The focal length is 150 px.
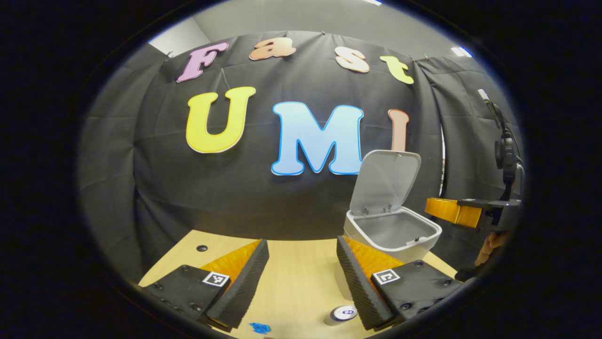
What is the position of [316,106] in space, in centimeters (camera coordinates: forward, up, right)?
(55.8, 30.4, 6.6)

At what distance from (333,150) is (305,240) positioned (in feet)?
1.589

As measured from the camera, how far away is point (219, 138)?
0.599 meters

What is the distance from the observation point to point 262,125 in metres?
0.602

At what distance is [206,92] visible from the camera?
0.584 meters

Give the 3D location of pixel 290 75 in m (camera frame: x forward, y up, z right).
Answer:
(0.555, 0.502, -0.045)

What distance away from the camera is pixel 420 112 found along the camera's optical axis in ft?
1.798

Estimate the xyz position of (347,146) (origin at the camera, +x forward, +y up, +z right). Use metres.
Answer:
(0.559, 0.116, 0.184)

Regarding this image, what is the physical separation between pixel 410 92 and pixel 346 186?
0.694 metres

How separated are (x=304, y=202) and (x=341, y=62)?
2.515ft

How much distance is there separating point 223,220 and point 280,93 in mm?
723

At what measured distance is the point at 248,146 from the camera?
2.002 ft

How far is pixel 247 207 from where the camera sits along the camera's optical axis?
2.065 feet

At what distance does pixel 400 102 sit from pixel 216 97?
92.8cm

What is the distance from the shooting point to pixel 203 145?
605 millimetres

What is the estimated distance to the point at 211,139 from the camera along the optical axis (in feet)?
1.970

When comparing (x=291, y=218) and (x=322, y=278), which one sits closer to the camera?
(x=322, y=278)

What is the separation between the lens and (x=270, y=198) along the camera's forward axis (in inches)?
24.59

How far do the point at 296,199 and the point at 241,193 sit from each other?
245mm
